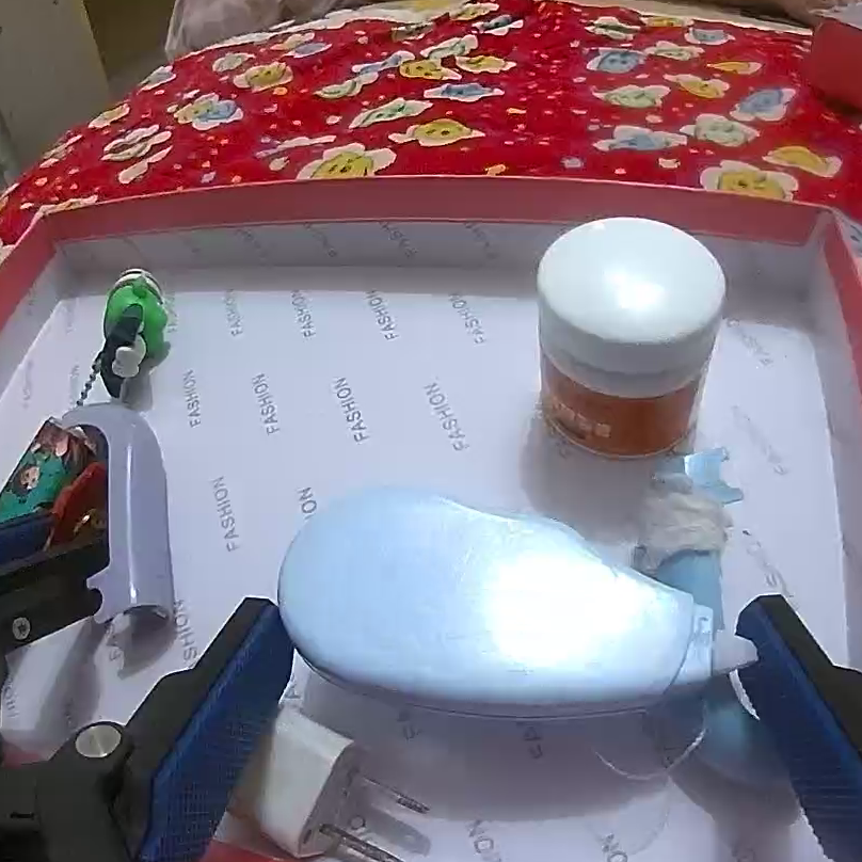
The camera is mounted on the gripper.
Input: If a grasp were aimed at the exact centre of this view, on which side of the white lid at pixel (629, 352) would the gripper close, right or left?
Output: Left.
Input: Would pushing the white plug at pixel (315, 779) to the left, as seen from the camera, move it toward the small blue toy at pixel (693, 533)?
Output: No.
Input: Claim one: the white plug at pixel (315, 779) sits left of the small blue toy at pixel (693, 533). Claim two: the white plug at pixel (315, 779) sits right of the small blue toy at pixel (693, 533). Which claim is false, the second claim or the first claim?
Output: The second claim.
